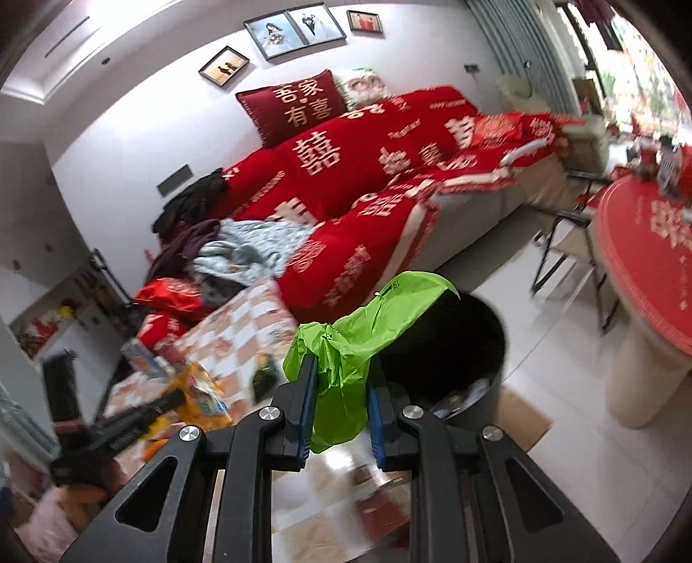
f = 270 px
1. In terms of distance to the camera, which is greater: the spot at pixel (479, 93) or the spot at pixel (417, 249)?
The spot at pixel (479, 93) is further away.
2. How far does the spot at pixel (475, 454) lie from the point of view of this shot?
It's about 0.2 feet away.
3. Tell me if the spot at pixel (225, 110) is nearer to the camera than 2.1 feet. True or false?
False.
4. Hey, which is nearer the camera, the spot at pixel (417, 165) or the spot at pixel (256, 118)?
Closer: the spot at pixel (256, 118)
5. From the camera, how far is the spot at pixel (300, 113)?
The spot at pixel (300, 113) sits about 4.3 feet away.
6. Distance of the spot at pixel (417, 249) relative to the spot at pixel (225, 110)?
Roughly 4.8 feet.
